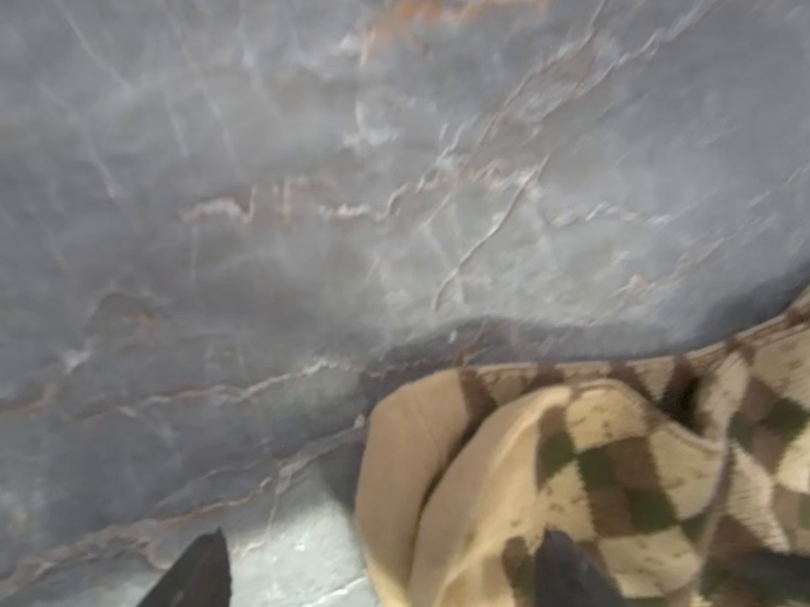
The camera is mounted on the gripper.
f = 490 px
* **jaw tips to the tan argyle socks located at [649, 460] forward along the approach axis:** 0.04 meters.
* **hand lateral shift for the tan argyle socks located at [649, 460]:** 0.08 meters to the right.
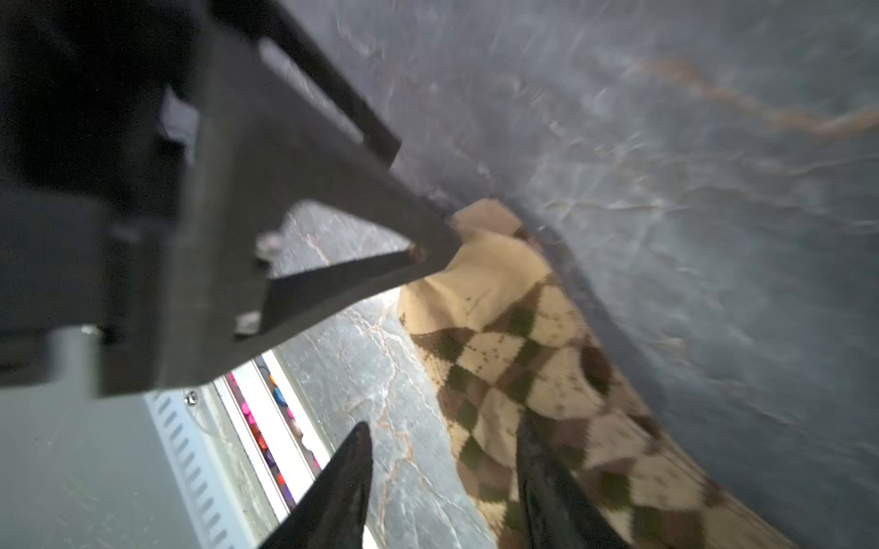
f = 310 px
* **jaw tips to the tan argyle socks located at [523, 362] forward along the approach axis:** 0.04 meters.
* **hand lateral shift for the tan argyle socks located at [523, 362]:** 0.03 meters to the right.
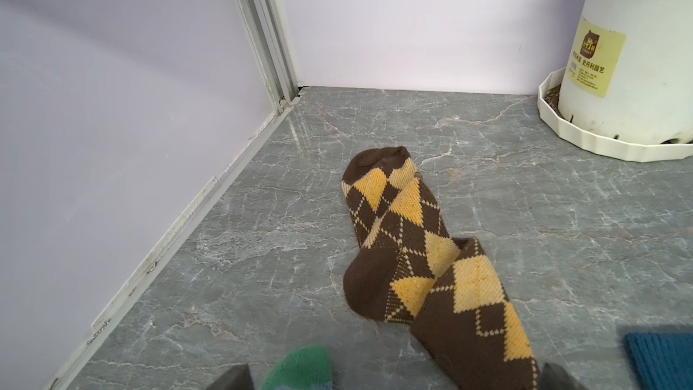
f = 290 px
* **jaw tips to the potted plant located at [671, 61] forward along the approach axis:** 0.19 meters.
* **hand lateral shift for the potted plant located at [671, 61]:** 0.22 meters to the right.
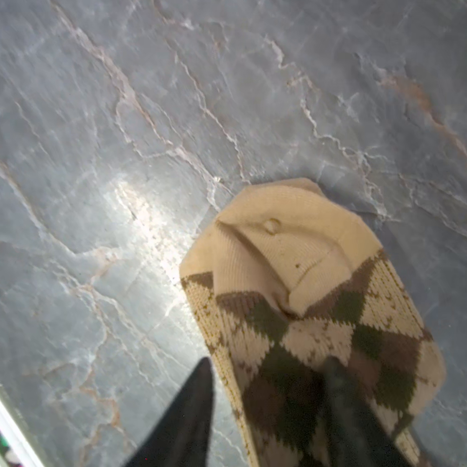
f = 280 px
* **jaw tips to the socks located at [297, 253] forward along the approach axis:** 0.04 meters.
